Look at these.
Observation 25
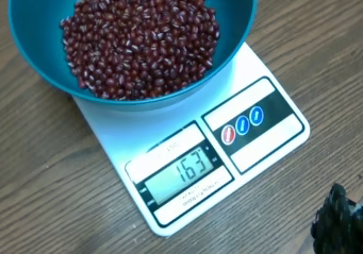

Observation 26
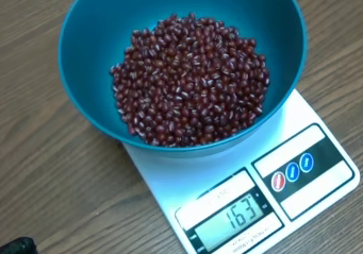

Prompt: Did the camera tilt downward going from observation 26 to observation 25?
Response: Yes.

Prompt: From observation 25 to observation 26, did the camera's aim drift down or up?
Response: Up.

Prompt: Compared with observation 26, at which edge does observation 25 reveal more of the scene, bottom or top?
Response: Bottom.

